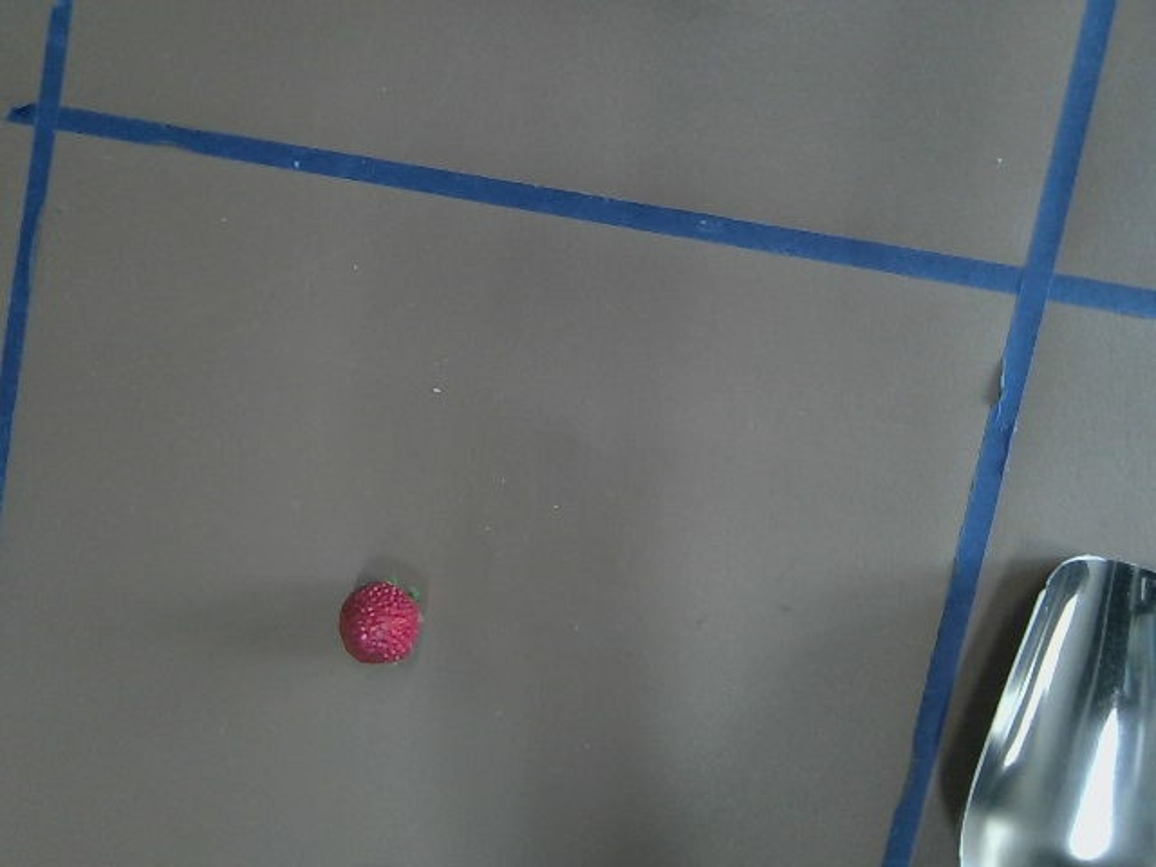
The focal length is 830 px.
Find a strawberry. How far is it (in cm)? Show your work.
Position in the image: (380, 613)
Endpoints: (340, 622), (419, 622)
Size in pixels = 419 − 340 = 79 px
Physical size ≈ 3.0 cm
Distance from the camera = focal length × physical size / size in pixels = 830 × 3.0 / 79 = 31.5 cm
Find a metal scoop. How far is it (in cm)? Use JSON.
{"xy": [1066, 777], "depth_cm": 29.7}
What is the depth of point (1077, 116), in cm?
29.7
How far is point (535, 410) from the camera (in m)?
0.329
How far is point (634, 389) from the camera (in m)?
0.324
